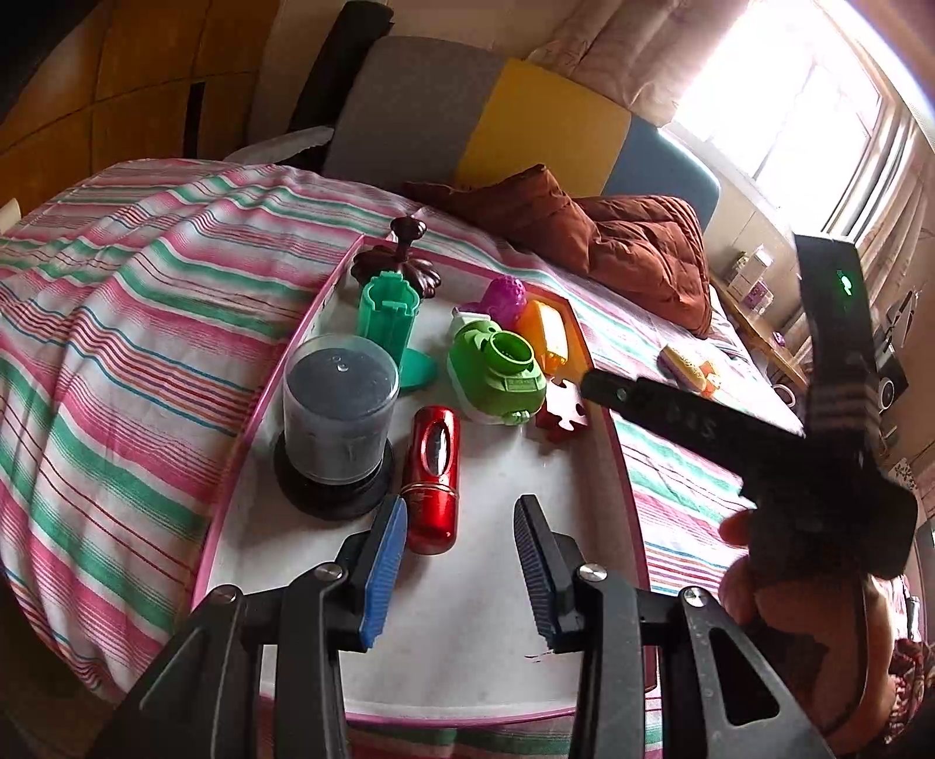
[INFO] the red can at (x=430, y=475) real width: 2.3 centimetres
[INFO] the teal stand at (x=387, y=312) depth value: 16.1 centimetres
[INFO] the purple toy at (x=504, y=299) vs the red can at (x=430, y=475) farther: the purple toy
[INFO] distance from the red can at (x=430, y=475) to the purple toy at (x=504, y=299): 15.6 centimetres
